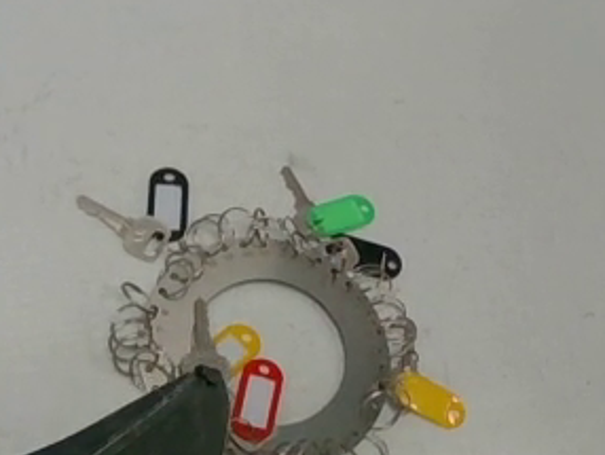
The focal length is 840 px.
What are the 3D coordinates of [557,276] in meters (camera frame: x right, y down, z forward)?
(0.176, 0.033, 0.557)

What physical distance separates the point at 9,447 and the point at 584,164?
17.47 inches

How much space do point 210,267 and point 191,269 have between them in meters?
0.011

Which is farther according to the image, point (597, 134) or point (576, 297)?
point (597, 134)

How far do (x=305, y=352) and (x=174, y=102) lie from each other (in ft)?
0.580

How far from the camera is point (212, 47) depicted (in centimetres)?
56.9

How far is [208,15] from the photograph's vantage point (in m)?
0.582

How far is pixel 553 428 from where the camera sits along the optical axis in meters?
0.491

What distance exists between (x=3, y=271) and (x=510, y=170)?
0.341 meters

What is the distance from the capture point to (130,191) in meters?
0.493

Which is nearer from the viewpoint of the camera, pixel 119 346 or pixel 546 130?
pixel 119 346

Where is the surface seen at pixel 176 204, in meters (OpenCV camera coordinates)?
(-0.070, -0.012, 0.497)

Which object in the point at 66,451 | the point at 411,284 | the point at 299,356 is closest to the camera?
the point at 66,451

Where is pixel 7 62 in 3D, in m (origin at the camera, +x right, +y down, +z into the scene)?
(-0.164, -0.092, 0.514)

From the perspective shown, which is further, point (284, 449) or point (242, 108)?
point (242, 108)

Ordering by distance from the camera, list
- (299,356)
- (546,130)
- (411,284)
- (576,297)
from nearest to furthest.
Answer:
(299,356) → (411,284) → (576,297) → (546,130)

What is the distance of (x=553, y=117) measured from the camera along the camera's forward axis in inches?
25.25

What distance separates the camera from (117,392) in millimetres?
429

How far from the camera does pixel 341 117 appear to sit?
0.572 m

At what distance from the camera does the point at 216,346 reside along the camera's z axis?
45.7 cm

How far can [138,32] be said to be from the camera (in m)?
0.556

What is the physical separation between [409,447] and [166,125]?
23.9 cm

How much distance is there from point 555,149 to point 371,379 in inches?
10.34
